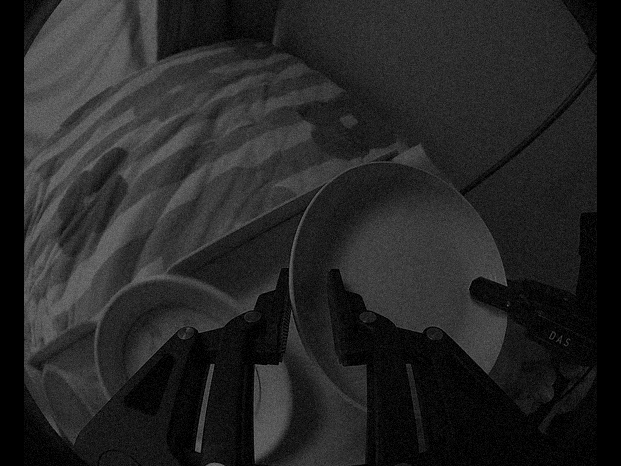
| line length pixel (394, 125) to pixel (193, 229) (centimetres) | 72.4 |
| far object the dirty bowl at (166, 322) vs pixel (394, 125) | pixel (394, 125) |
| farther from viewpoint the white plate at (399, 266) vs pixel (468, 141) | pixel (468, 141) |
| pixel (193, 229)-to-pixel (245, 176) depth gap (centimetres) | 8.5 |
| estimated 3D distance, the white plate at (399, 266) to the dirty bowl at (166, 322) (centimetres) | 20.8 |
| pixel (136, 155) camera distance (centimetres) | 43.3 |
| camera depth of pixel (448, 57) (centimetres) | 41.3 |
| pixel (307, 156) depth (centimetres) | 52.6 |
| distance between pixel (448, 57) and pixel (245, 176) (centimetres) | 67.2 |
